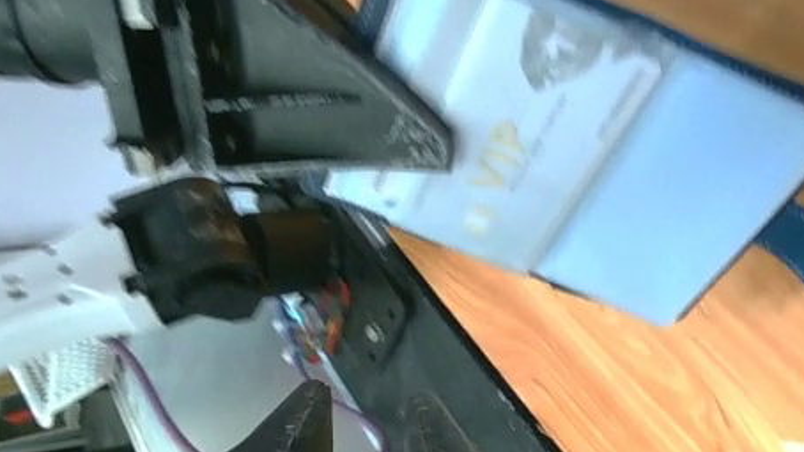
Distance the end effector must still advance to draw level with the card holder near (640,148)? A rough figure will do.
4 in
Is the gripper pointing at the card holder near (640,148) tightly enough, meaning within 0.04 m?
no
